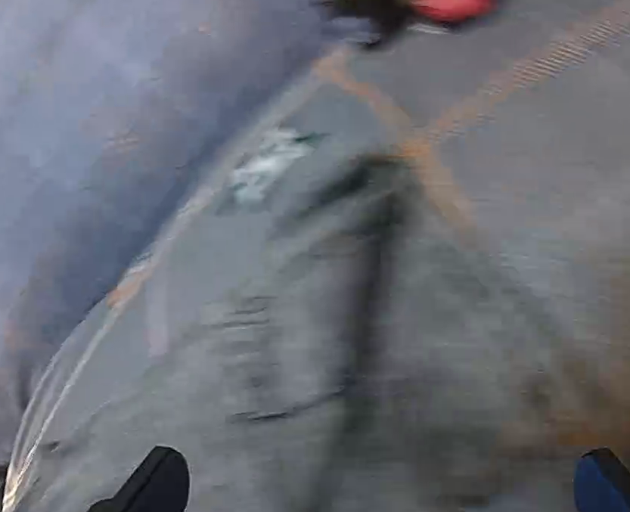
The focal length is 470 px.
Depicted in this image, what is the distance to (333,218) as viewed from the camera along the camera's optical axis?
0.287 m

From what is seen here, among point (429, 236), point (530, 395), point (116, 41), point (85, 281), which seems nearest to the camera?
point (530, 395)

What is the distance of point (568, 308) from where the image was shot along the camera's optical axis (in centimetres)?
16.8

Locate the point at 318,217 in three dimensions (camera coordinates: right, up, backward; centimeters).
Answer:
(0.2, 2.5, -29.9)

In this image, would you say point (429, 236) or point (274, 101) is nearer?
point (429, 236)

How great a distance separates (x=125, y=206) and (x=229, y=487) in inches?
15.39

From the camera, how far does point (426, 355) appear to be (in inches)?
7.72

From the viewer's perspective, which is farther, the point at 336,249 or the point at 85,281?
the point at 85,281

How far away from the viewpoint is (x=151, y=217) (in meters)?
0.542

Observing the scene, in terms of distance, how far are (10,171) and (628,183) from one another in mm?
601

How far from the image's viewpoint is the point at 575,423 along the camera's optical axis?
144 mm

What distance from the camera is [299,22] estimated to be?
481 mm

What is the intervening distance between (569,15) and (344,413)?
11.40 inches

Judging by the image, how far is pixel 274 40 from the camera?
0.485 metres

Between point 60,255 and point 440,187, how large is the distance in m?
0.484

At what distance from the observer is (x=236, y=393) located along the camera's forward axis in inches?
10.58

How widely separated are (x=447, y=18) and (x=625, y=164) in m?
0.204

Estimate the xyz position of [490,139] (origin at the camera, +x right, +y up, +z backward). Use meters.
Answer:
(0.094, 0.066, -0.239)

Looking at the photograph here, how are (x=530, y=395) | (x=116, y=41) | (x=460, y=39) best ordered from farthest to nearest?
(x=116, y=41)
(x=460, y=39)
(x=530, y=395)

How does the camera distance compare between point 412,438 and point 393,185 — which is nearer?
point 412,438

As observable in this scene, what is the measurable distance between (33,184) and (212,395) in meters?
0.390

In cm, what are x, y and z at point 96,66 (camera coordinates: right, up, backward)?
(-25.2, 21.8, -45.9)

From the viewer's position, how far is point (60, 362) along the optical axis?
1.897ft
